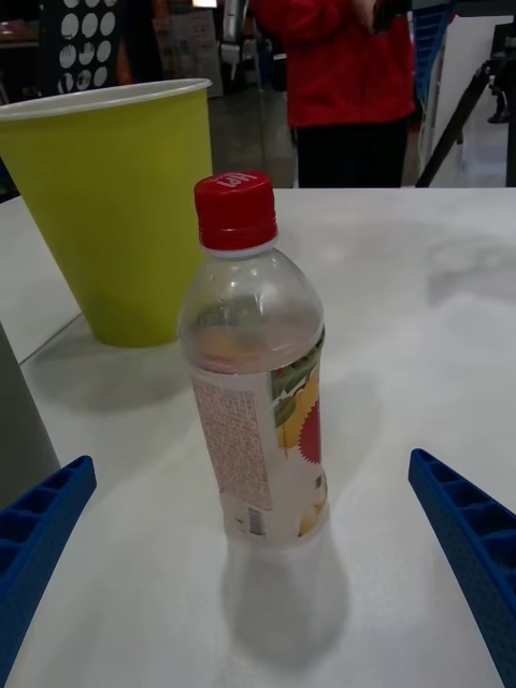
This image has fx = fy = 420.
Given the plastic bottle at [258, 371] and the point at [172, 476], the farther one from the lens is the point at [172, 476].
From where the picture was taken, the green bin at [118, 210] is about 35.5 centimeters away.
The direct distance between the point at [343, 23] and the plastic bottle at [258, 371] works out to 128.0 centimeters.
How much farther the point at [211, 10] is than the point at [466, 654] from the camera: 463.7 centimeters.
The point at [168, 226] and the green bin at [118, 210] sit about 4.6 centimeters from each other.
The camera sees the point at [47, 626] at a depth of 23.7 centimeters.
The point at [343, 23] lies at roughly 109.7 centimeters from the camera.
